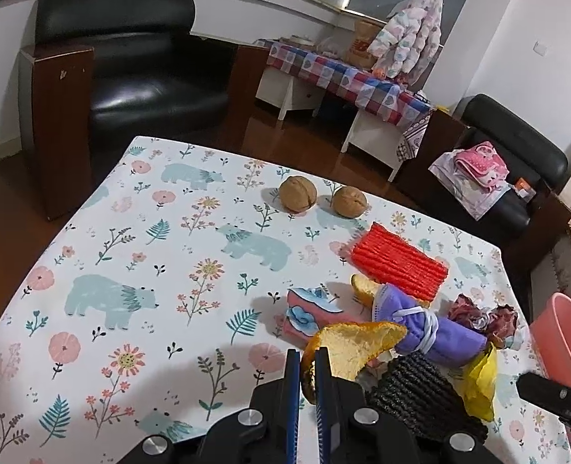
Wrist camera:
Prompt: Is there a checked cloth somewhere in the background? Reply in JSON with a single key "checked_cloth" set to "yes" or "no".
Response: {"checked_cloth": "yes"}

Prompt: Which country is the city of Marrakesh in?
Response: Marrakesh is in Morocco.

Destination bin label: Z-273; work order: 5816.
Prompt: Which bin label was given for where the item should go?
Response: Z-273

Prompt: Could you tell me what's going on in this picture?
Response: A dark gripper reaches over a table with a floral and animal print cloth, towards a pile of colourful items, with two round brown objects nearby and black seats behind.

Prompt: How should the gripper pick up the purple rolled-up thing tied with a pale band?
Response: Grip it gently across its rolled body, without pulling on the band that holds it together.

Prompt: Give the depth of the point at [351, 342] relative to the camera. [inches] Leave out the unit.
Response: 5.4

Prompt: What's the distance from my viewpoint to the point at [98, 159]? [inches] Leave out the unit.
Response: 32.7

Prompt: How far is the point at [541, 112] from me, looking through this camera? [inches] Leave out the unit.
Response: 57.1

